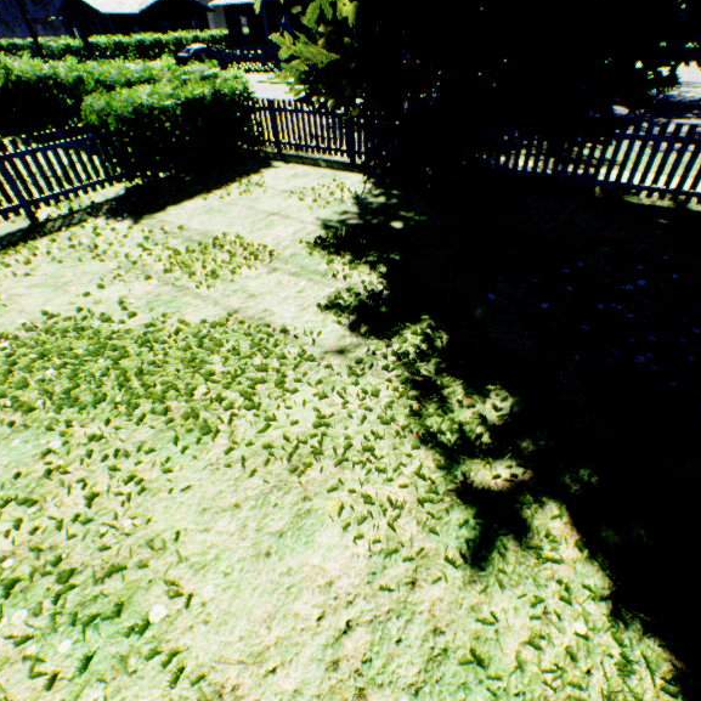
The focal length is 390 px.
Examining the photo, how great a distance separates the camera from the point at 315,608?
8.05ft

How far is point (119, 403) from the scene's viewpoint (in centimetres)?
392

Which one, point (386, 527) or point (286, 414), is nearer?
point (386, 527)

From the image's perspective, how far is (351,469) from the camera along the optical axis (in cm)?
315

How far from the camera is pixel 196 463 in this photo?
3.33 m

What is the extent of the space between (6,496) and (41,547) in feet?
2.39

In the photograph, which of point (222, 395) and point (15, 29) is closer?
point (222, 395)

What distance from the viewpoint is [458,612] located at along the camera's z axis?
7.80 feet

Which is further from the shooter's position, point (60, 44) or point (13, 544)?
point (60, 44)

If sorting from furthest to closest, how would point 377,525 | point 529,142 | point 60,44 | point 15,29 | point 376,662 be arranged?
point 15,29 > point 60,44 > point 529,142 > point 377,525 > point 376,662

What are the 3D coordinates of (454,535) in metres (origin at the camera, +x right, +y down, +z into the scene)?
(0.74, 1.31, 2.74)

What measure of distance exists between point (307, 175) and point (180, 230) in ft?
11.9

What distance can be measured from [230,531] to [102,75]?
47.2 feet

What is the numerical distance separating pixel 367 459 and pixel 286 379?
1296 mm

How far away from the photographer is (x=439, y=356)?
4117 millimetres

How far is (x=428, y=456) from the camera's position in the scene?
3.24 metres

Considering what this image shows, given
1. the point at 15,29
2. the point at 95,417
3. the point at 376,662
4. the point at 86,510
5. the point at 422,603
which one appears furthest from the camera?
the point at 15,29

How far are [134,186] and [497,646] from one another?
10.9 metres

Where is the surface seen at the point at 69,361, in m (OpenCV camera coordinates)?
(-3.12, 0.12, 4.42)

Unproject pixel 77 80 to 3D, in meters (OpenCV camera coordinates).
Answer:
(-8.44, -8.35, 12.31)

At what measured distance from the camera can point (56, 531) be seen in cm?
295

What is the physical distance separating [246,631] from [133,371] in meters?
2.90

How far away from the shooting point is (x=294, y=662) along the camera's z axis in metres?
2.25
